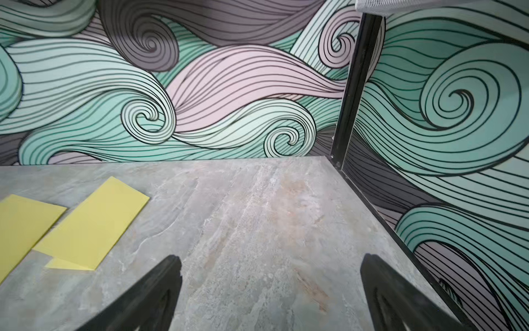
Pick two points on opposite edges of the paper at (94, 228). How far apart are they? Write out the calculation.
Real size ≈ 7.8 cm
Edges: (75, 208), (112, 247)
Size in the image = sqrt((112 - 75)^2 + (247 - 208)^2) = 54 px
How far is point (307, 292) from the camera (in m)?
0.220
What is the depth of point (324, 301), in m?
0.213
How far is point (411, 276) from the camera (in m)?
0.256
